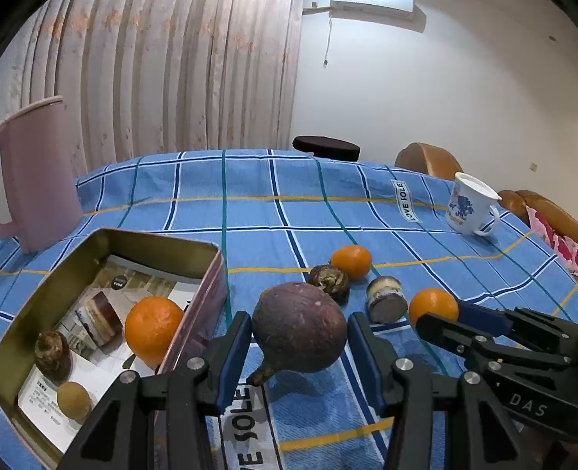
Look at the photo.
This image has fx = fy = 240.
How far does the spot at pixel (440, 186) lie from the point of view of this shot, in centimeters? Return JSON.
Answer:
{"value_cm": 43.6}
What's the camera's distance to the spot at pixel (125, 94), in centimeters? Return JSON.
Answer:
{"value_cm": 75.3}
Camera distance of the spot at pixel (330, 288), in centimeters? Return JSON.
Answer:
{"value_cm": 19.3}
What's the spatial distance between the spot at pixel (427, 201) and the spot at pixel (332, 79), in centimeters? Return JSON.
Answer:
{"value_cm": 231.4}
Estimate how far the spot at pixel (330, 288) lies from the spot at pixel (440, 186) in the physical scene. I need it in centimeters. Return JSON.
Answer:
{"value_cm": 40.8}
